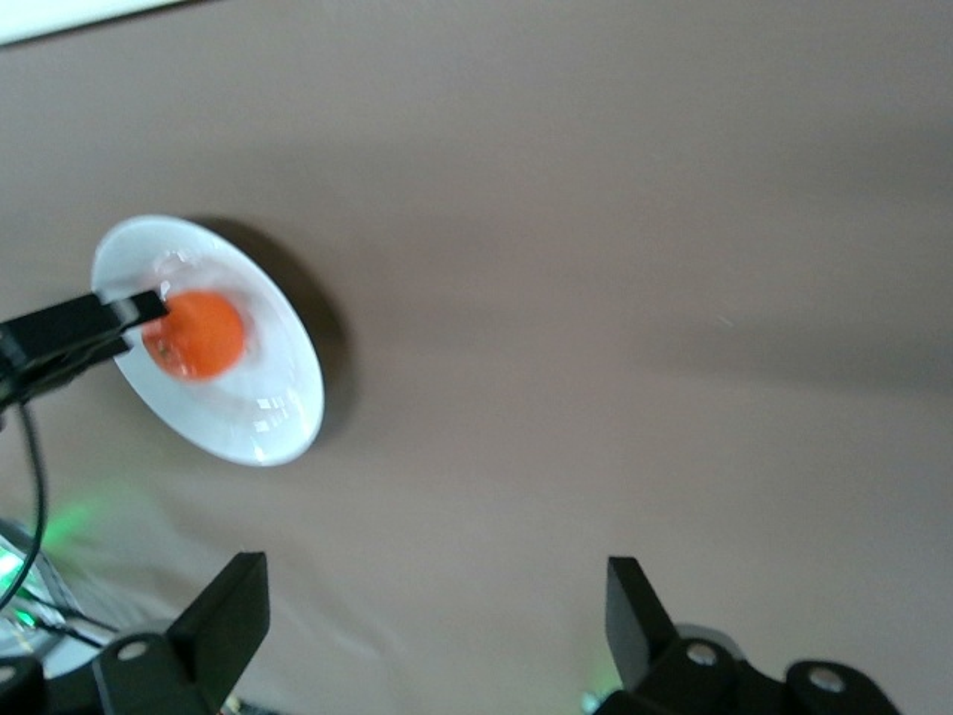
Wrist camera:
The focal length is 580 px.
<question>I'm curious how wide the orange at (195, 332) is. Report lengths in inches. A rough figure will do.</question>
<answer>Around 3in</answer>
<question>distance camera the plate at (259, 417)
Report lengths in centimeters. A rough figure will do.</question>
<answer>Around 51cm</answer>
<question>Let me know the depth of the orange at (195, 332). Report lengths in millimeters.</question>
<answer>Around 436mm</answer>
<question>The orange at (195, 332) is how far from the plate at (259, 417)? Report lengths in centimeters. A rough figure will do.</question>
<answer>Around 11cm</answer>
